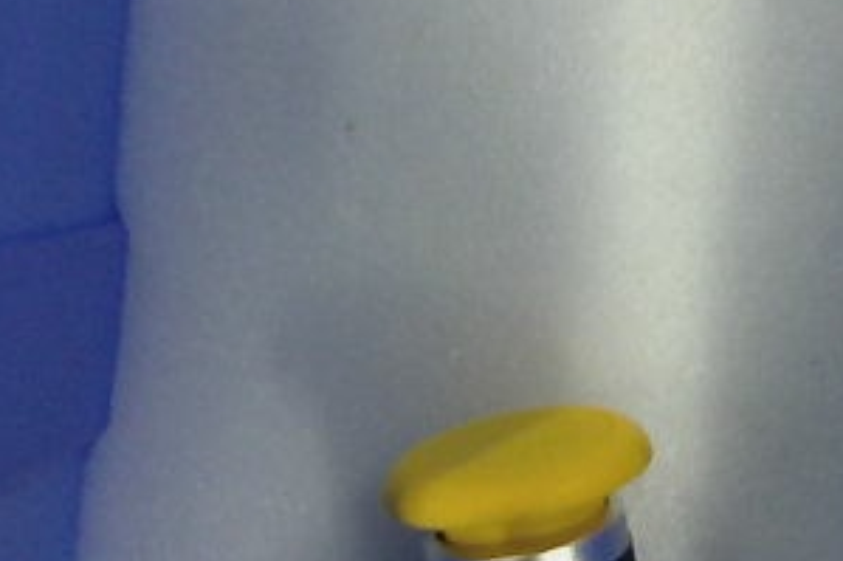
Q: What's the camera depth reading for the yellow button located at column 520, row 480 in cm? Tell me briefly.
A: Estimated at 18 centimeters.
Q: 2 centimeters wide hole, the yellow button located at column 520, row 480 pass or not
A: Nope
